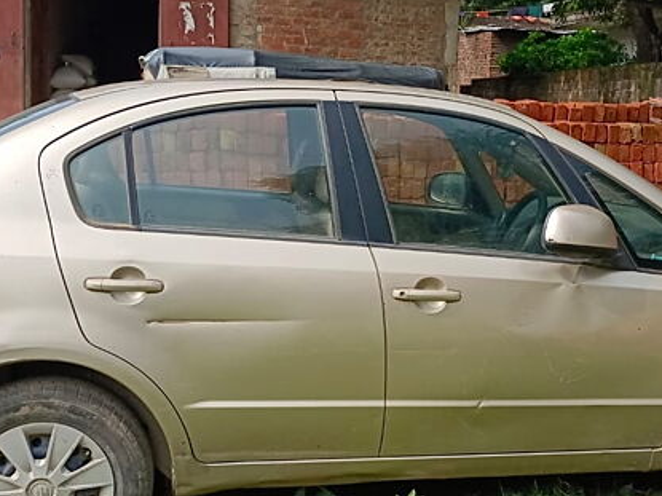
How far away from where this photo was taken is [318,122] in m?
3.23

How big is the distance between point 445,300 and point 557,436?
69cm

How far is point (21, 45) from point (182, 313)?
366 inches

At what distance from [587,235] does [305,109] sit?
1077mm

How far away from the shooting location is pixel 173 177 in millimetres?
3121

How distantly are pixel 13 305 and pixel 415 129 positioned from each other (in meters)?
1.49

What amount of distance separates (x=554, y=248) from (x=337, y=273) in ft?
2.53

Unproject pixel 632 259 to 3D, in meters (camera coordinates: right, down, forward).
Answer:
(1.10, 0.04, 3.28)

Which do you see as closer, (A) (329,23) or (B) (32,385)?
(B) (32,385)

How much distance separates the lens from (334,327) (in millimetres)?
3046

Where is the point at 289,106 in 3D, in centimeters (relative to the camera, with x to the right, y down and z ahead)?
(-14, -50, 324)

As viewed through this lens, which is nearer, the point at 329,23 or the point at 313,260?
the point at 313,260

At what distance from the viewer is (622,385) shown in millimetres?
3269

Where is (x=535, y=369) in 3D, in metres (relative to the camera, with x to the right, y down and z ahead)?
(0.72, 0.43, 3.20)

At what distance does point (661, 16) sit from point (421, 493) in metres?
12.5

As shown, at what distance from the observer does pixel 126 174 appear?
10.1 feet

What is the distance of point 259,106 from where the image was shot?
3216 mm

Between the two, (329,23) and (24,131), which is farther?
(329,23)

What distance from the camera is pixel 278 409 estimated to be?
10.1 ft

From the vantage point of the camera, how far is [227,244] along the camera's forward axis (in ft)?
9.94

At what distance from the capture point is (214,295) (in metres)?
2.98
